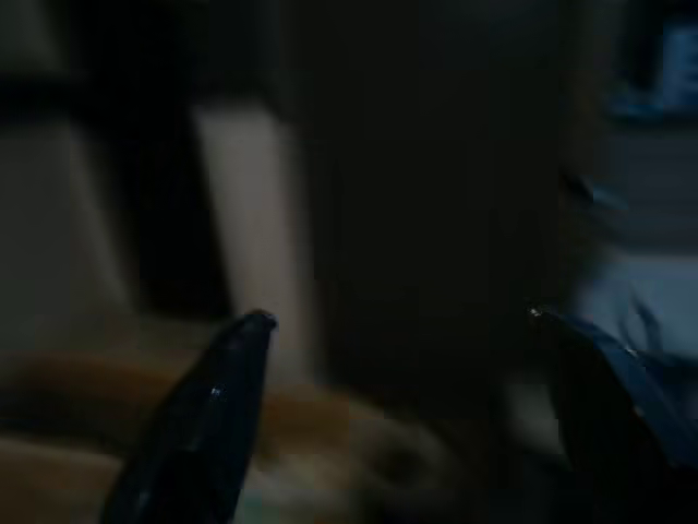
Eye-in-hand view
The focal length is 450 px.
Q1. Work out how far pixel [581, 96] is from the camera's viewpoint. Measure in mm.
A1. Approximately 888 millimeters.

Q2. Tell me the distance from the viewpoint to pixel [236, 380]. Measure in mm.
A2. Roughly 81 millimeters from the viewpoint.

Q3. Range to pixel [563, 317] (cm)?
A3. About 9.7 centimeters.

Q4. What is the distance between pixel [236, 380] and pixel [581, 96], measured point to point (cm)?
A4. roughly 100.2 centimeters

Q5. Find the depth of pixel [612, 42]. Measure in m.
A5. 0.906 meters, roughly.

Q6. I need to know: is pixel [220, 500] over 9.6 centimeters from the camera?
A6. nope

